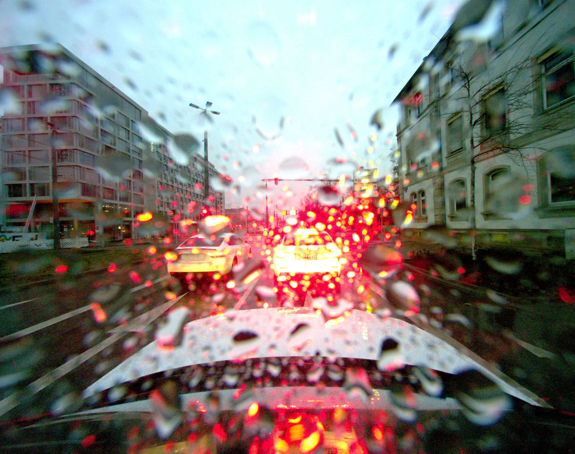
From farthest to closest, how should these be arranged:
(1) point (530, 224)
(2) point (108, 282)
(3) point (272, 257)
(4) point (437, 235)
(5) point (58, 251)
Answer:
(5) point (58, 251)
(4) point (437, 235)
(1) point (530, 224)
(2) point (108, 282)
(3) point (272, 257)

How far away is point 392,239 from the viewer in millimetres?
16351

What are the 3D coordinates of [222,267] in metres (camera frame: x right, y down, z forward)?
(-1.93, 1.14, 5.99)

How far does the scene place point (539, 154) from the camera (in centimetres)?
837

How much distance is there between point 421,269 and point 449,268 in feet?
3.15

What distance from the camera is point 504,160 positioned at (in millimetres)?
9753

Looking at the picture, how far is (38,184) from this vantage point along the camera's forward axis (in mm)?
40686

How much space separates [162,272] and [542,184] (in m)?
13.8

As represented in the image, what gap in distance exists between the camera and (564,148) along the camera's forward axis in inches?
298

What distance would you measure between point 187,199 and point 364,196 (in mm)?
74494

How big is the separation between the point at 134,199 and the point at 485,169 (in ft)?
219

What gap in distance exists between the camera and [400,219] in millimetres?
16178

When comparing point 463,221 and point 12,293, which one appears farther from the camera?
point 463,221

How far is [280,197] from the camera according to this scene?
69.8 meters

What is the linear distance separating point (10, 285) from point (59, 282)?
0.91 m

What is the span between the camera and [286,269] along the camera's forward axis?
17.1 feet

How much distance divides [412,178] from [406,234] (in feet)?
15.2

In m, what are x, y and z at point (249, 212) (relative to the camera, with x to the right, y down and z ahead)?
(-9.74, -2.96, 49.46)

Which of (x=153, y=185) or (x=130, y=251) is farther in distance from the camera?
(x=153, y=185)

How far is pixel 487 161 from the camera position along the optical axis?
1068 cm

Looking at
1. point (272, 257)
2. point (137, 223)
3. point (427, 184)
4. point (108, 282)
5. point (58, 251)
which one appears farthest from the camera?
point (137, 223)

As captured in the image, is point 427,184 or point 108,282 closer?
point 108,282

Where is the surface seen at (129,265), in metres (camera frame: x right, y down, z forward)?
(-6.94, 1.69, 9.25)
